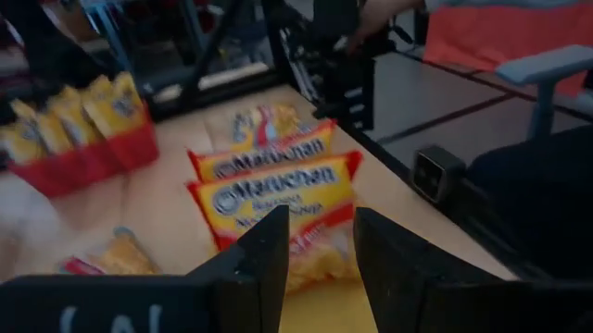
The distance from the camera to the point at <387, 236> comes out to 7.8 centimeters.
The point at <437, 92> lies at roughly 218.5 centimeters from the camera.
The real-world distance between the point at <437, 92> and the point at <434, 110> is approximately 28.0 centimeters.
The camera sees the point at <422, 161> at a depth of 30.8 centimeters.
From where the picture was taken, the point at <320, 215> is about 23.5 centimeters away.
